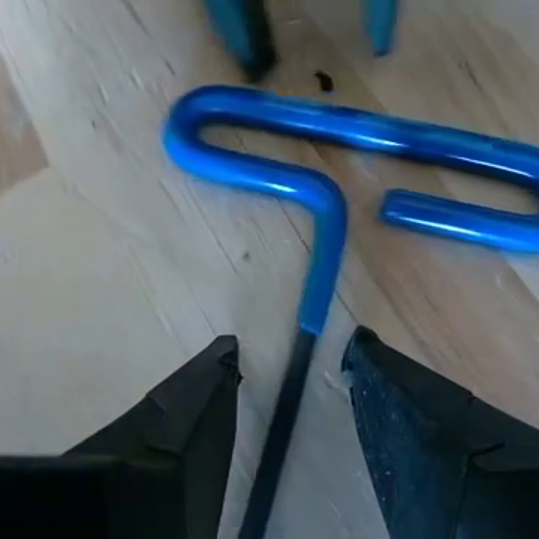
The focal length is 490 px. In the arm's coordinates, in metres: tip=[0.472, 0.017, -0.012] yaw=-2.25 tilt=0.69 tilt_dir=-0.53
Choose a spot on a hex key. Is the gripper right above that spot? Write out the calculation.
Hex key: pixel (379, 134)
Going straight down, the gripper lands at: (301, 358)
Offset right in the image ≈ 0.021 m
Offset up in the image ≈ 0.054 m
Image right, in the arm's axes = (cos(yaw), sin(yaw)) = (cos(-2.25), sin(-2.25)) = (-0.628, -0.778)
Image up, in the arm's axes = (-sin(yaw), cos(yaw)) = (0.778, -0.628)
Move = offset right × image right + offset up × image up = 0.021 × (-0.628, -0.778) + 0.054 × (0.778, -0.628) = (0.029, -0.050) m
Goal = tip + move = (0.472, 0.017) + (0.029, -0.050) = (0.501, -0.033) m
Length of the move = √(0.029² + (-0.050)²) = 0.058 m
Lined up (within 0.02 m)? 0.058 ≥ 0.02, so no
